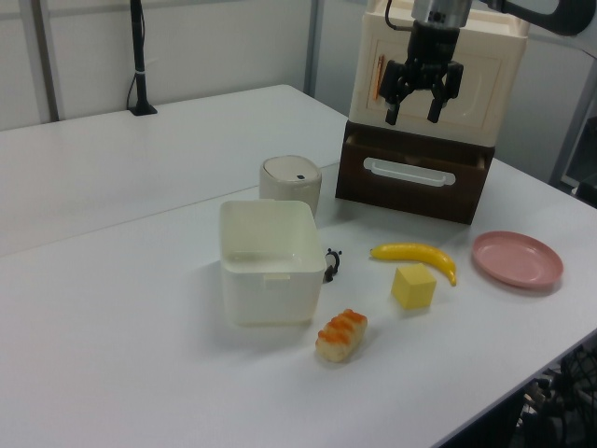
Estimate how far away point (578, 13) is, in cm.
62.5
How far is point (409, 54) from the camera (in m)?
0.92
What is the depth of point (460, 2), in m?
0.86
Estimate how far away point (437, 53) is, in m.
0.90
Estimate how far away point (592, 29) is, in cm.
63.2
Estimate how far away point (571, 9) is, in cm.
62.9
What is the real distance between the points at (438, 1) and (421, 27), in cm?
6.8
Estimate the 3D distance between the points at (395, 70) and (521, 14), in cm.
26.6
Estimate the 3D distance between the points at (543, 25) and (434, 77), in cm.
29.4
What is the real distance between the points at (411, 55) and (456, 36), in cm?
7.4
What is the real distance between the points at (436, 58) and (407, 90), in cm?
6.7
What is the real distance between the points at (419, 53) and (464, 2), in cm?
9.8
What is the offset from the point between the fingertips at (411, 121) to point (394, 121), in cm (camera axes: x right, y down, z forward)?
-3.6, 0.6, -3.2
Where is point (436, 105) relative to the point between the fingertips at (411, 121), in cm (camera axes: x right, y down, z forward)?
4.3, -2.8, 0.3
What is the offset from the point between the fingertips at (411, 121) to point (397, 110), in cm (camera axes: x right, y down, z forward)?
-3.2, -1.1, -4.1
